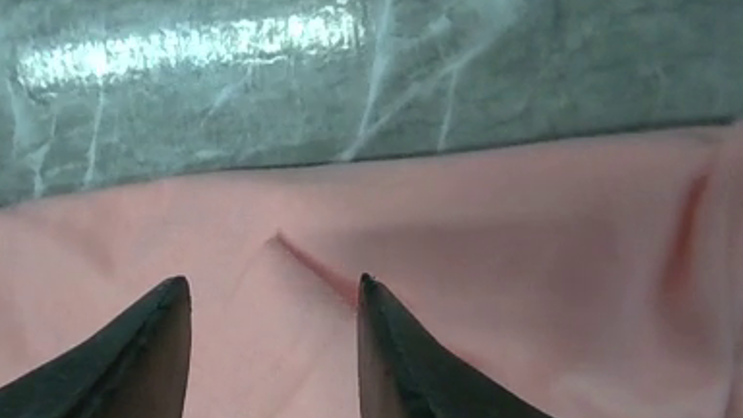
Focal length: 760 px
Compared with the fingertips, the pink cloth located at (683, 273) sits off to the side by ninety-five millimetres right.
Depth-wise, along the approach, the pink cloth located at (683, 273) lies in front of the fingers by twenty millimetres.
